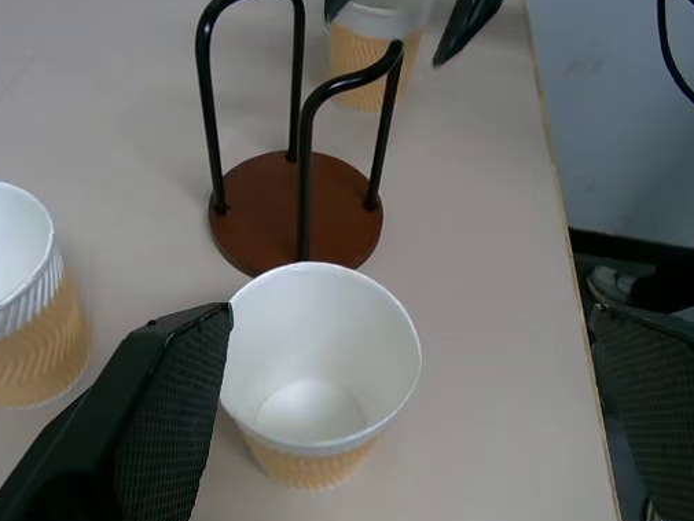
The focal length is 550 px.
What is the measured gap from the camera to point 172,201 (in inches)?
13.17

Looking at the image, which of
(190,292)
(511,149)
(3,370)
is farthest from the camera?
(511,149)

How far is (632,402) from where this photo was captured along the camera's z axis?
0.294 ft

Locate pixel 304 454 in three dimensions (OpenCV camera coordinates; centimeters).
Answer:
(-1.5, 6.7, 18.6)

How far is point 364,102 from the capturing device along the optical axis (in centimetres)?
38.8

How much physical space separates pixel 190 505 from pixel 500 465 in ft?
0.704

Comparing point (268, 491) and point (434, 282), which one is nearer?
point (268, 491)

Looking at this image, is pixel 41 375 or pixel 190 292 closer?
pixel 41 375

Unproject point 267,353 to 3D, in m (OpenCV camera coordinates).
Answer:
(-0.034, 0.040, 0.232)

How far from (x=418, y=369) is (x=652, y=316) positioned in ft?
0.358

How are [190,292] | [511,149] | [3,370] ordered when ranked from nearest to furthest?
[3,370] < [190,292] < [511,149]

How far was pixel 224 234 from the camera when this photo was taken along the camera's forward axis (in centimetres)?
31.6

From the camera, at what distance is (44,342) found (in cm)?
21.6

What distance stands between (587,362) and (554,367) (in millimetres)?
21

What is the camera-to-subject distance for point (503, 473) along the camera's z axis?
258 mm

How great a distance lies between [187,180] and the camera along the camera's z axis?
345mm

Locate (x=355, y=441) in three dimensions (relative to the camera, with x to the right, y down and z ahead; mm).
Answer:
(3, 62, 182)

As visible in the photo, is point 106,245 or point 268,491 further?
point 106,245

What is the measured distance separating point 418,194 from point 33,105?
0.891ft

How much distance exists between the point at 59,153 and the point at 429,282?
0.250 meters

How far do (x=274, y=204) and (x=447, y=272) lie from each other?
11.3 centimetres

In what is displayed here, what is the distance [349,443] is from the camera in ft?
0.593

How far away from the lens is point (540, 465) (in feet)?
0.859
